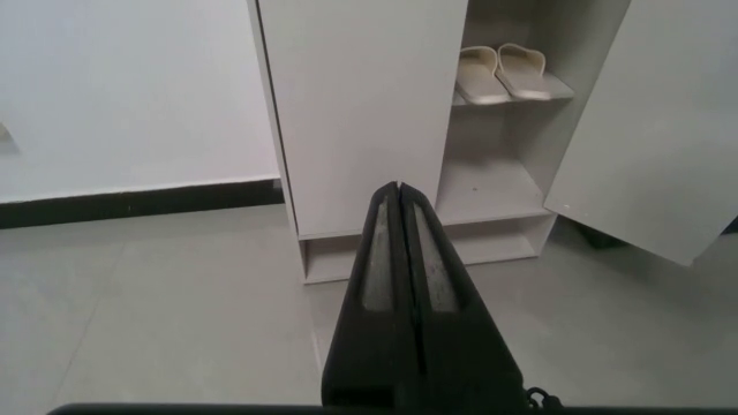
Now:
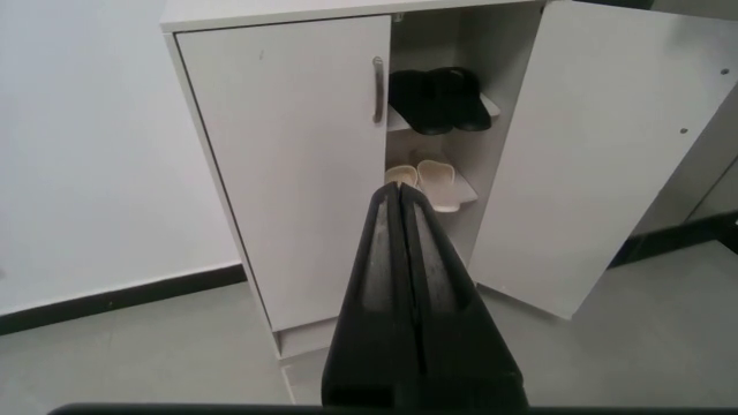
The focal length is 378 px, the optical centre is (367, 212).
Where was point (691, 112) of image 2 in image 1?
out of view
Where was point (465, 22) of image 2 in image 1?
out of view
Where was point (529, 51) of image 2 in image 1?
out of view
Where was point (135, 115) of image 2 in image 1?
out of view
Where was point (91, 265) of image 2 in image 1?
[108, 155]
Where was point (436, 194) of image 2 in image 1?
[520, 82]
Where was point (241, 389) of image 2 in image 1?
[257, 311]
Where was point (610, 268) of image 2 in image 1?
[726, 230]
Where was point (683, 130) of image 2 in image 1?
out of view
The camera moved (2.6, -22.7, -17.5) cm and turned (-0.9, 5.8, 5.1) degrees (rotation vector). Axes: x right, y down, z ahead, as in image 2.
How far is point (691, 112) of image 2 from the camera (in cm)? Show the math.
In image 1: out of view, so can't triangulate
Depth by eye ~ 53.2 cm
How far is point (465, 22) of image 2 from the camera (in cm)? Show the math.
In image 1: out of view, so can't triangulate
Depth by eye ~ 80.4 cm
